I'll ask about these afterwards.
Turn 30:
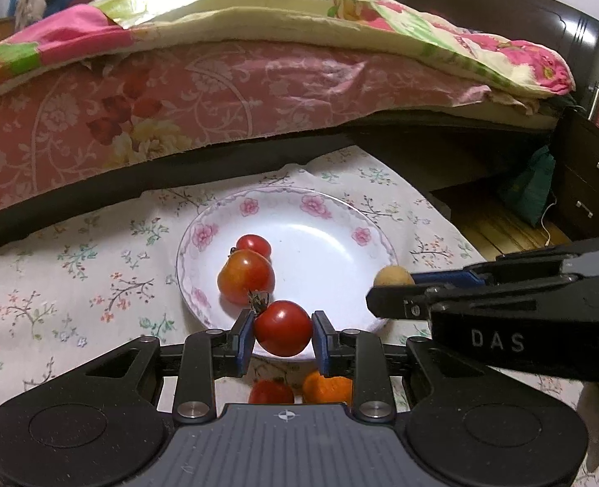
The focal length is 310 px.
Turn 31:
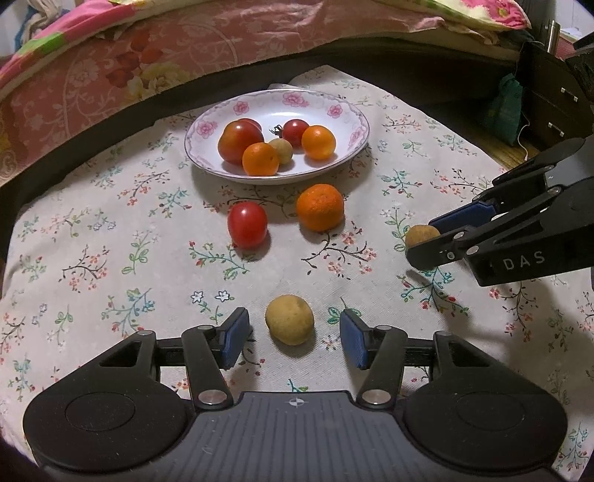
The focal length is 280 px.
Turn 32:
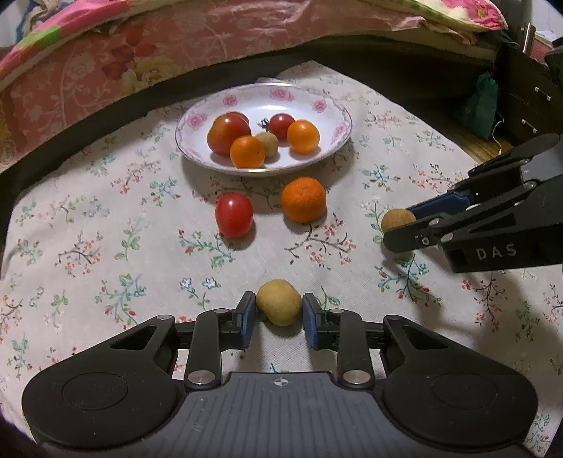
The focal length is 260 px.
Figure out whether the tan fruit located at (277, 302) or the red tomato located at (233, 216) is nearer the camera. The tan fruit.
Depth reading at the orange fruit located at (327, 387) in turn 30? 183 millimetres.
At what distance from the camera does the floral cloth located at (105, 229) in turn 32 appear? 209 millimetres.
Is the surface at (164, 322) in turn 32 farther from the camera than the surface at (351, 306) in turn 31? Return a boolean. False
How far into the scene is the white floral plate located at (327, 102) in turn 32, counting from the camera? 280 millimetres.
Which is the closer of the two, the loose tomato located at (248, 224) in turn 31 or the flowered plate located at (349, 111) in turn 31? The loose tomato.
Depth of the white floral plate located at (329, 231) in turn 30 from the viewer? 307 millimetres.
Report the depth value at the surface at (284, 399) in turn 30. 176 millimetres.
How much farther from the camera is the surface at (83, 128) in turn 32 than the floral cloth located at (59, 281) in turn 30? 43 millimetres.
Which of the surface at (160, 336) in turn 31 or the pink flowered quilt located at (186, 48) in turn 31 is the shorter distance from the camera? The surface at (160, 336) in turn 31.
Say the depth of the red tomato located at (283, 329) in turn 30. 134 millimetres.
